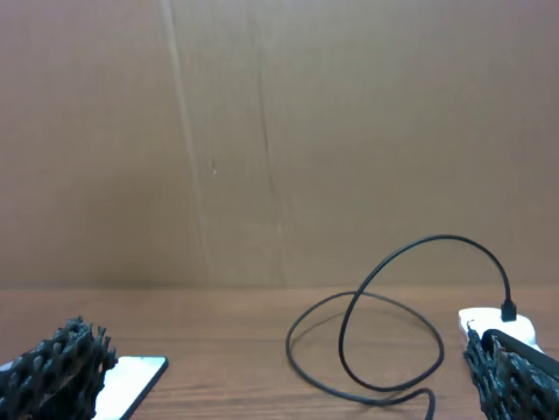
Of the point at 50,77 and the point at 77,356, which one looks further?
the point at 50,77

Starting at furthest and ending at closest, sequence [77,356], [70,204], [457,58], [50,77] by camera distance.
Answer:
1. [70,204]
2. [50,77]
3. [457,58]
4. [77,356]

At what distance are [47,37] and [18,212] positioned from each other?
1.196 feet

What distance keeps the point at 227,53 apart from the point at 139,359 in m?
0.47

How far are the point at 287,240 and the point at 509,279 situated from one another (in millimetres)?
365

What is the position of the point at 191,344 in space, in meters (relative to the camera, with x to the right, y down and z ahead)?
(-0.124, 0.191, 0.542)

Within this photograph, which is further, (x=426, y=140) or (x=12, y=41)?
(x=12, y=41)

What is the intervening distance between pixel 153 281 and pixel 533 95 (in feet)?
2.37

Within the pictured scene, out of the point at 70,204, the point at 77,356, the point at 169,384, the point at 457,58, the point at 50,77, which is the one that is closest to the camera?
the point at 77,356

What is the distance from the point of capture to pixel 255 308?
0.62m

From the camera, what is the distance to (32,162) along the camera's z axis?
76.1 centimetres

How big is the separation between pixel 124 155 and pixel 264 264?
1.064 feet

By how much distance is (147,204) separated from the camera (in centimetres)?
71.6

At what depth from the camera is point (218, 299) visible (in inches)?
26.28

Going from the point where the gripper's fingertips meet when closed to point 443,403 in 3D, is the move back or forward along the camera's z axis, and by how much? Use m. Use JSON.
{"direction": "forward", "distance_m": 0.280}

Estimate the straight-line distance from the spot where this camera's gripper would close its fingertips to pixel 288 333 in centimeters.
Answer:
42.8

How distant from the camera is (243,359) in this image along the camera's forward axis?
0.49 metres

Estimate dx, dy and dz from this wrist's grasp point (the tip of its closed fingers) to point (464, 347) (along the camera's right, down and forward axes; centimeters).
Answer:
(22.2, 13.3, 35.6)

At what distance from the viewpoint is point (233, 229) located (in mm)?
683

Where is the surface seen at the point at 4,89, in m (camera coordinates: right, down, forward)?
(-0.523, -0.229, 0.732)

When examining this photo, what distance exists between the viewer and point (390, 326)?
517 millimetres

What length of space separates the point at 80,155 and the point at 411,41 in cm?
61.2

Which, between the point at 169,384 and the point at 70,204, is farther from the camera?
the point at 70,204

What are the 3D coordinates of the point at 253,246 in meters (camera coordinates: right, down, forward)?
(-0.046, 0.066, 0.682)

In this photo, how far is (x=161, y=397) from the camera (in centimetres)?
44.1

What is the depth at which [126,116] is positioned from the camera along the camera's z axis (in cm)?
67.6

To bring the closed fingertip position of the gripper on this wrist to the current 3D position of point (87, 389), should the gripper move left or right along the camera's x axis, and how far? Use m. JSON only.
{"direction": "left", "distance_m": 0.047}
